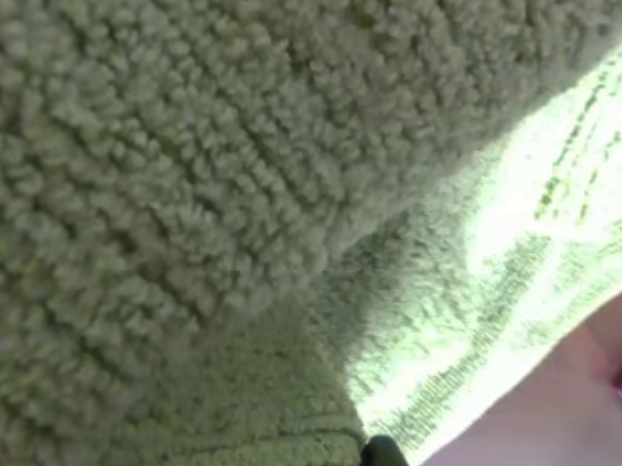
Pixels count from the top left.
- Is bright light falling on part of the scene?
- Yes, on the right side.
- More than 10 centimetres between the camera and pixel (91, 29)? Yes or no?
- no
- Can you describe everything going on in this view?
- A close-up of greenish, looped towel-like fabric fills most of the view, with a fold running diagonally across it. The right side is brightly lit while the rest is in shade. A small dark object pokes in at the bottom edge, and a blurry pinkish area with a spot of vivid pink sits in the lower right corner.
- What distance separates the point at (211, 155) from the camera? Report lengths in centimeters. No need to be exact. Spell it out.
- seven centimetres
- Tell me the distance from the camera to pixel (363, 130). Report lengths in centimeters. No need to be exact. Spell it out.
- eight centimetres
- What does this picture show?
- It shows a close-up of folded, pale green terry-like fabric, partly in shade and partly in bright light.
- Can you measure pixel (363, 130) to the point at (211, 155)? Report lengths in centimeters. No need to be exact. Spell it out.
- two centimetres
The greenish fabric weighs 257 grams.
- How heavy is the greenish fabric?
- 257 grams
